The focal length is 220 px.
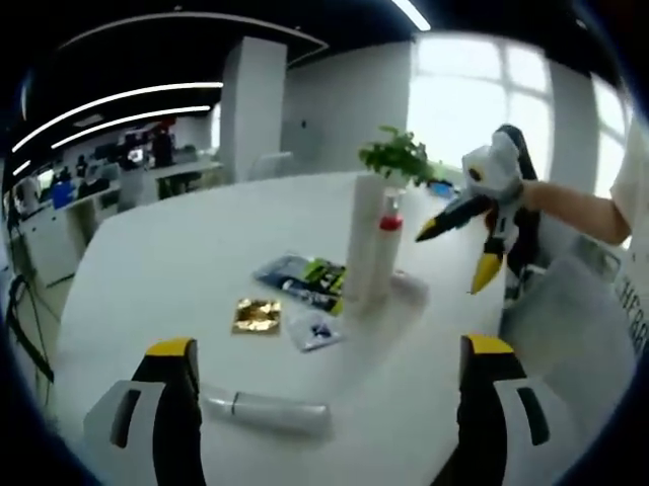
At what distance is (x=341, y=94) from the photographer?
2.610 metres

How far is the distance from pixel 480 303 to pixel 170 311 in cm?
51.2

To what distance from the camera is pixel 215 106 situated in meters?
4.073

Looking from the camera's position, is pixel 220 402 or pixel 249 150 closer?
pixel 220 402

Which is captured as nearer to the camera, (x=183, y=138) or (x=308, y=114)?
(x=308, y=114)

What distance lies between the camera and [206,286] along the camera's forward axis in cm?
31.5

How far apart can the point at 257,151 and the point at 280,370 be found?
119.26 inches

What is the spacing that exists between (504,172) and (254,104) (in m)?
3.049

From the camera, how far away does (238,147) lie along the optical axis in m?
2.471

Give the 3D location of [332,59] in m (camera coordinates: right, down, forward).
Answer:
(0.042, -2.863, 2.463)

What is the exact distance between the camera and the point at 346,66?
2385 millimetres

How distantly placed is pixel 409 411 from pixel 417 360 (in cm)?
7.1

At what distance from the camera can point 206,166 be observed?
2165 mm

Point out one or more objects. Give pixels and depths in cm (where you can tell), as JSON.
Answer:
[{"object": "white tube", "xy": [269, 410], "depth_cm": 15.6}, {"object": "potted plant", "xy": [398, 157], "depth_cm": 93.5}, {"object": "white table", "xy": [172, 263], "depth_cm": 35.9}, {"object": "gold sachet", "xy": [257, 316], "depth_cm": 27.1}, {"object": "small clear packet", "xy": [314, 329]}]

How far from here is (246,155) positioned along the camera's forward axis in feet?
8.572

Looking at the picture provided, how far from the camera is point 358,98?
2.481 m

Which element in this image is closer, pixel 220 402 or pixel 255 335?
pixel 220 402

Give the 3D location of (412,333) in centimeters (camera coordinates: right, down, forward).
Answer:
(11.2, 12.3, 25.9)
